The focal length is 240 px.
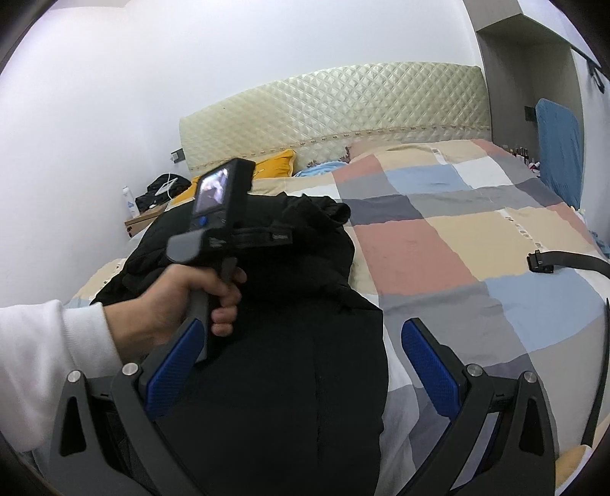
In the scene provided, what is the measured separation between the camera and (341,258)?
36.3cm

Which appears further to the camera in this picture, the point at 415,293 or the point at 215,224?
the point at 415,293

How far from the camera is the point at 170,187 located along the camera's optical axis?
1337 millimetres

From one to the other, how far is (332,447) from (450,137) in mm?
1248

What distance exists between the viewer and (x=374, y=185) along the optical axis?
0.708 m

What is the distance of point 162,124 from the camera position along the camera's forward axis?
1.266m

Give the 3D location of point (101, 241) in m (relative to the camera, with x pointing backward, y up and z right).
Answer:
(-1.085, 0.062, -1.269)

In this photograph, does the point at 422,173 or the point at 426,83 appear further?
the point at 426,83

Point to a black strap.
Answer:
(564,261)

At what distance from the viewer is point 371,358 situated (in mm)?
208

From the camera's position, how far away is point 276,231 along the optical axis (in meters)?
0.251

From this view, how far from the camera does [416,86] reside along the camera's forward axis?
0.805 metres

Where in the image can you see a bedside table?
(145, 221)

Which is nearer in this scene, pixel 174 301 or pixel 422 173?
pixel 174 301

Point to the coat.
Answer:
(275,382)

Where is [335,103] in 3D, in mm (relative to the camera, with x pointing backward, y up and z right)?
(-961, 712, 164)

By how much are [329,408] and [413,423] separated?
0.091 metres

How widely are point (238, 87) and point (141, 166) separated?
0.964 meters

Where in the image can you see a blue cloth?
(559,153)

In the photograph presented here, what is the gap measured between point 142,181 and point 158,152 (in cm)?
24.4

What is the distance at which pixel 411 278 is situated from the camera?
13.89 inches
